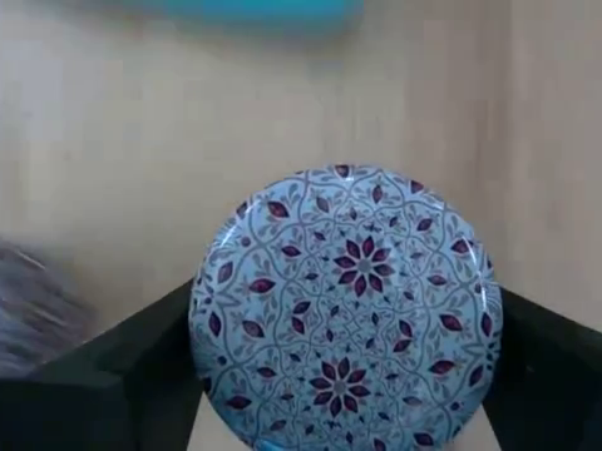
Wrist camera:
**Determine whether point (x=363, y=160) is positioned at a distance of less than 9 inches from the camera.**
yes

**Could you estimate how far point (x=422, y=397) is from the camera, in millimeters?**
77 millimeters.

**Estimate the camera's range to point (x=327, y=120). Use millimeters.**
Roughly 141 millimeters from the viewpoint.

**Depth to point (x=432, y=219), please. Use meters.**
0.081 meters or so.

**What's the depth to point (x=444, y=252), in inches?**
Point (x=444, y=252) sits about 3.1 inches away.

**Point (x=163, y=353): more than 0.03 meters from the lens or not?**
yes

